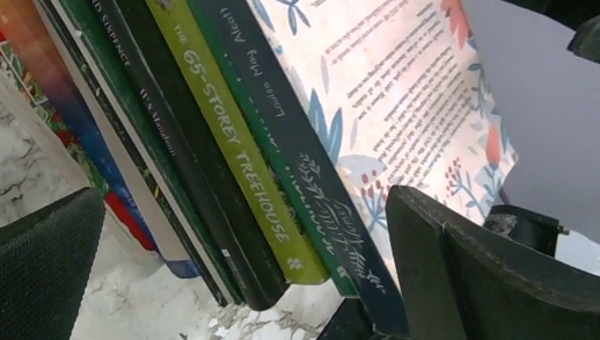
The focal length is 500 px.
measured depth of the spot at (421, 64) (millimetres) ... 223
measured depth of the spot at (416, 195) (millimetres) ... 135
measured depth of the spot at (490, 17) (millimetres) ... 684
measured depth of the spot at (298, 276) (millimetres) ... 238
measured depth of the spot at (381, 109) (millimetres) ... 197
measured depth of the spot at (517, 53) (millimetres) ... 690
